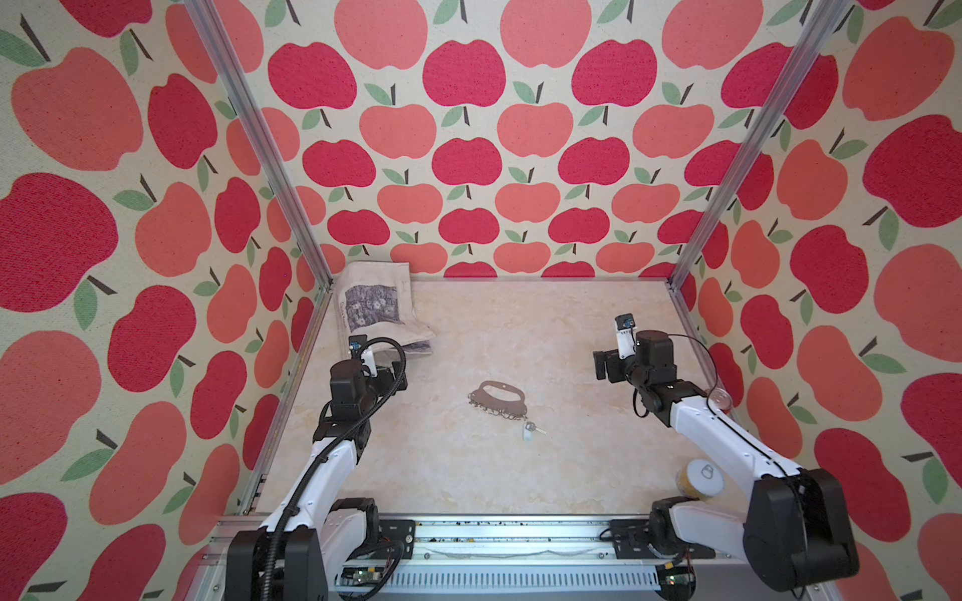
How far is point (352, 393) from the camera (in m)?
0.646
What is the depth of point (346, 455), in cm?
57.5
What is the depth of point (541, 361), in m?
1.038
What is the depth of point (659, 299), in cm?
118.1
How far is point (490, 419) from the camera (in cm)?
92.4
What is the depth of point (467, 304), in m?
1.181
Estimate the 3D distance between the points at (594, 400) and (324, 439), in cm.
66.8
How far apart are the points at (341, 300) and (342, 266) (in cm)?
17.2
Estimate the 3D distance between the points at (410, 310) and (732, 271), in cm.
91.9
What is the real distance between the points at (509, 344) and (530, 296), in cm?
20.8
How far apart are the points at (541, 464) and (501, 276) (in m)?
0.648
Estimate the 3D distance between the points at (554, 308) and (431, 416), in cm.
51.0
